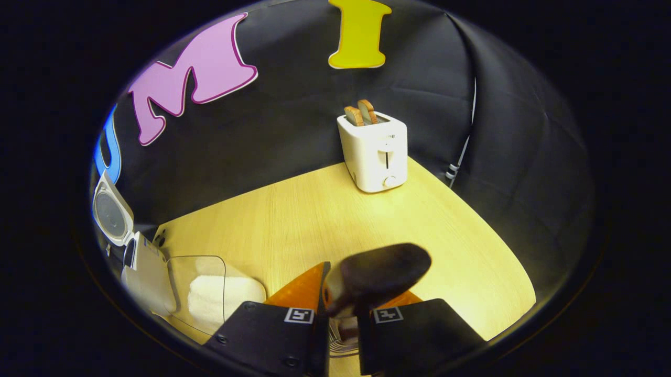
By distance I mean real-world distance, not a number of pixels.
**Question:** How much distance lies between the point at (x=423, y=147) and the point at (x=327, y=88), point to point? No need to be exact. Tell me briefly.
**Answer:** Straight line: 38 centimeters.

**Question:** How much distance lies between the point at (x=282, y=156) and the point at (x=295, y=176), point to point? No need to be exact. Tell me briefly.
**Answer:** Straight line: 10 centimeters.

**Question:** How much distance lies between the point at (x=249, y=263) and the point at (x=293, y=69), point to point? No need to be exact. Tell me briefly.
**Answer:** Straight line: 49 centimeters.

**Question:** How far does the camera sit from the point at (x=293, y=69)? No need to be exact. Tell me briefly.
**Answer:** Close to 27 centimeters.

